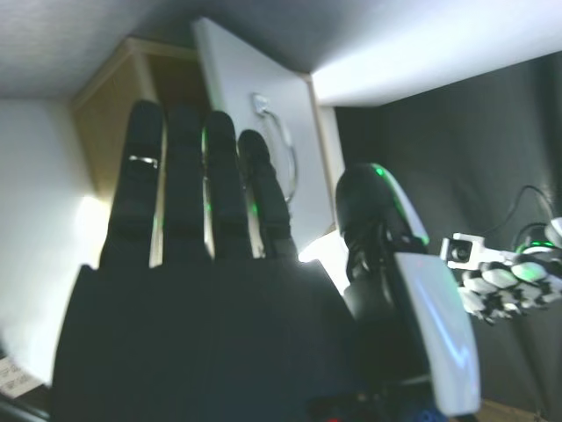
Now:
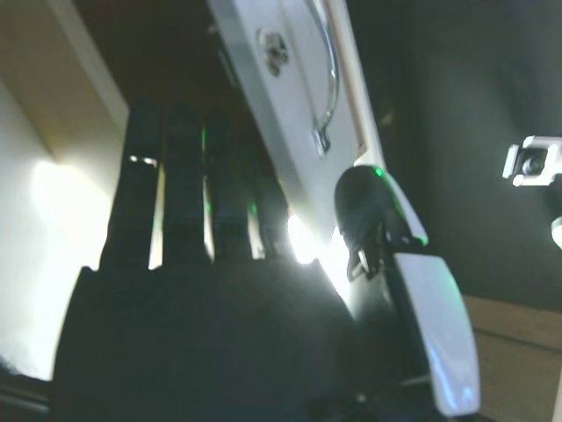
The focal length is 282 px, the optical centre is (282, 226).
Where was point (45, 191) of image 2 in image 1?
[84, 217]
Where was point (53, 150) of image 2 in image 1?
[99, 189]
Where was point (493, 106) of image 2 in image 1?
[452, 211]
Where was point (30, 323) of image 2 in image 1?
[38, 321]
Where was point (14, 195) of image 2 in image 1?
[61, 215]
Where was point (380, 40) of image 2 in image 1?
[364, 149]
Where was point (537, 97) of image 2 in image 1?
[486, 207]
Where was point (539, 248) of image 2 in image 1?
[497, 340]
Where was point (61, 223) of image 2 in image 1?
[87, 244]
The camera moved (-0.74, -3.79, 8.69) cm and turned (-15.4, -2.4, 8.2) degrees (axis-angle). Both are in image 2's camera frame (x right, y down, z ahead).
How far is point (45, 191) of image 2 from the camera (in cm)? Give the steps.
Match in image 1: (84, 217)
Lens distortion: too large to triangulate
Estimated depth: about 29.4 cm
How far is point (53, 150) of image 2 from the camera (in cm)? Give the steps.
Match in image 1: (99, 189)
Lens distortion: too large to triangulate
Estimated depth: about 29.0 cm
